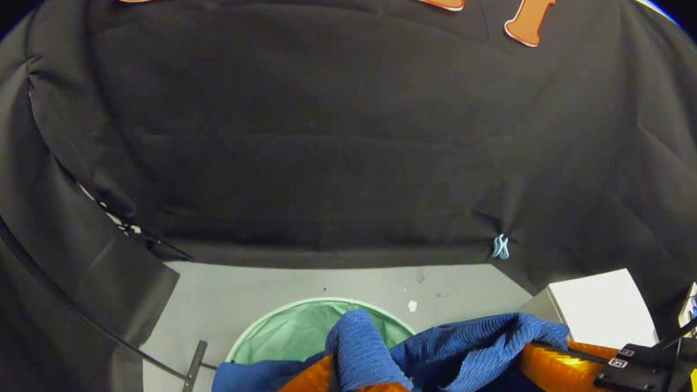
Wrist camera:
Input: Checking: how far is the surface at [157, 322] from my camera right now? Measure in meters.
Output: ~0.806 m
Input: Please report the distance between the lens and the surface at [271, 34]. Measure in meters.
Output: ~0.395 m
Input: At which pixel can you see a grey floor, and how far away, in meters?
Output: [452, 289], 1.185 m
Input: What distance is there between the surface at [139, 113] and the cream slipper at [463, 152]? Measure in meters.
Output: No cream slipper in view, so I can't say.
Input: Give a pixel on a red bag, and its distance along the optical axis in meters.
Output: I don't see any red bag in this image.
